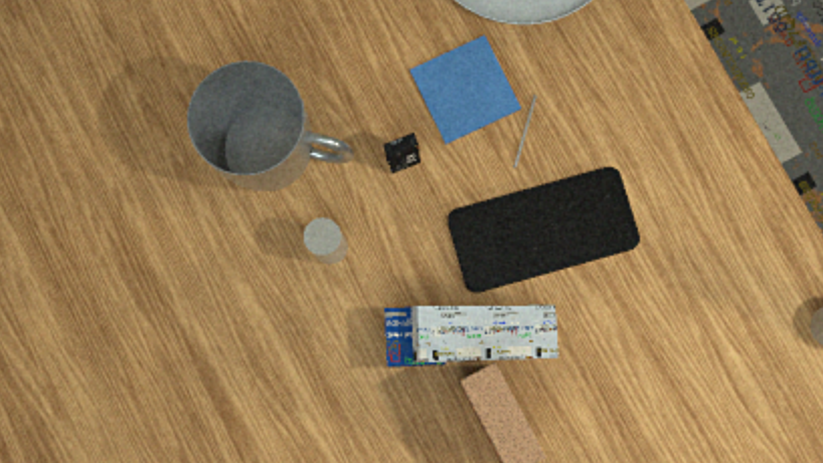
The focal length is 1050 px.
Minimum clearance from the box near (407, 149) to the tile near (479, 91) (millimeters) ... 27
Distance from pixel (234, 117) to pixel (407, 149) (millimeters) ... 174
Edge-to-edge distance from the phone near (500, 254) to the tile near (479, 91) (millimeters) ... 60
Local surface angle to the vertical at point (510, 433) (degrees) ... 90
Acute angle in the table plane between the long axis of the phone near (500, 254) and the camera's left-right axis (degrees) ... 15
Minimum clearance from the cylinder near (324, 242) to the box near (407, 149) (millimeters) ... 70
